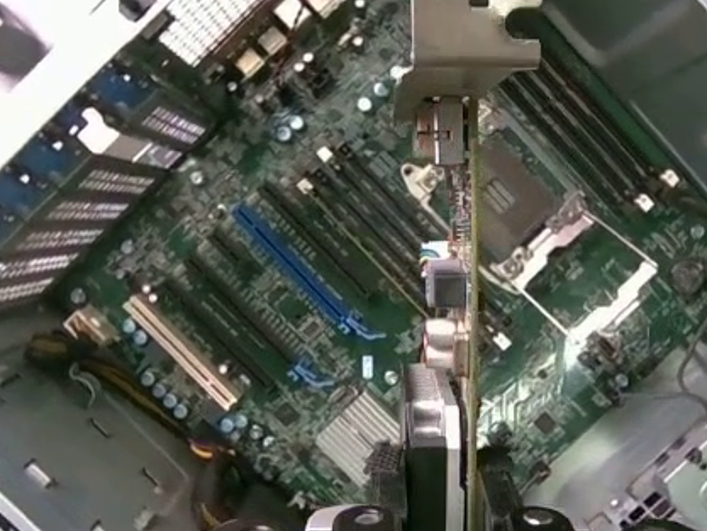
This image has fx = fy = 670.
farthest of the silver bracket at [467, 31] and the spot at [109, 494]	the spot at [109, 494]
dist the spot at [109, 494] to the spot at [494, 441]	8.6 inches
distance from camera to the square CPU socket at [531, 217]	15.4 inches
